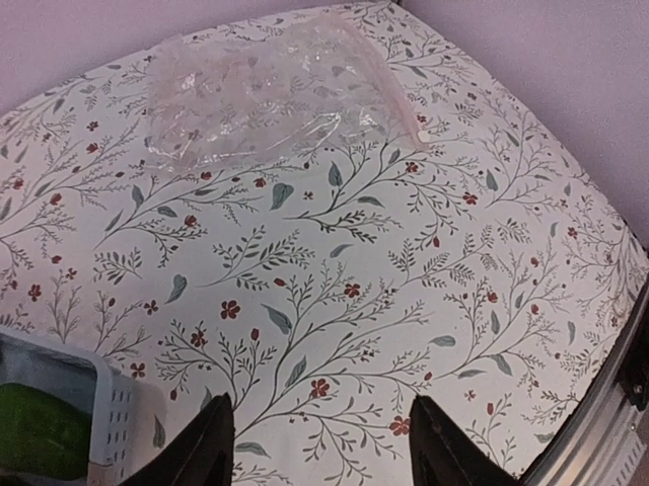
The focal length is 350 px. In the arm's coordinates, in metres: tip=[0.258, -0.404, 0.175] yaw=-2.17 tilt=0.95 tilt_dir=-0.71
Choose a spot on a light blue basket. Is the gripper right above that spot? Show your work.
Light blue basket: pixel (66, 372)
Spot straight below the gripper: (288, 411)
Offset right in the picture ≈ -0.190 m
Offset up in the picture ≈ 0.008 m
Picture right, in the arm's axes = (cos(yaw), sin(yaw)) = (cos(-2.17), sin(-2.17)) = (-0.564, -0.826)
Picture up, in the arm's axes = (-sin(yaw), cos(yaw)) = (0.826, -0.564)
Move = offset right × picture right + offset up × picture up = -0.190 × (-0.564, -0.826) + 0.008 × (0.826, -0.564) = (0.114, 0.152) m
New position = tip + move = (0.258, -0.404) + (0.114, 0.152) = (0.372, -0.252) m
Length of the move = √(0.114² + 0.152²) = 0.190 m
Lined up (within 0.02 m)? 0.190 ≥ 0.02, so no
